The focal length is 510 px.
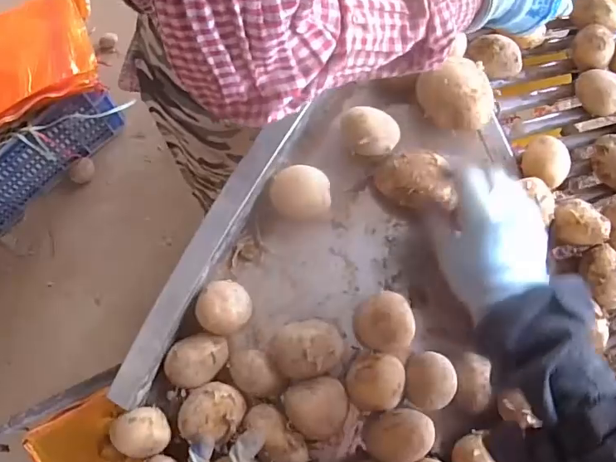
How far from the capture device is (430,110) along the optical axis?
1.562 feet

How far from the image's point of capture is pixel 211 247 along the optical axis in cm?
44.2

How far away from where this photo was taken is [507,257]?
0.350 meters

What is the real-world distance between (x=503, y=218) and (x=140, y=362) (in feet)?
1.070

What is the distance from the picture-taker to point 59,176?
129.5 centimetres

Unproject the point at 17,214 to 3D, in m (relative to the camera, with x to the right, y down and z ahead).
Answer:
(-0.809, -0.071, 1.254)

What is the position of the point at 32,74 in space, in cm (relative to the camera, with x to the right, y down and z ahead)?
(-62.0, -37.1, 99.2)

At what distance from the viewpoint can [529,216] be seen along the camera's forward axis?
37.1 cm

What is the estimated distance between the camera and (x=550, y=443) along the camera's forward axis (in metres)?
0.298

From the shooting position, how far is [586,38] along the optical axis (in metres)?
0.483

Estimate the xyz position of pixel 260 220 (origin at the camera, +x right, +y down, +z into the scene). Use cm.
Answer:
(-4.6, -1.0, 49.2)

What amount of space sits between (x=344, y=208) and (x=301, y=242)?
5.5 centimetres

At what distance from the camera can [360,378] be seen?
43.6cm

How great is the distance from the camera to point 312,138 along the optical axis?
1.704ft
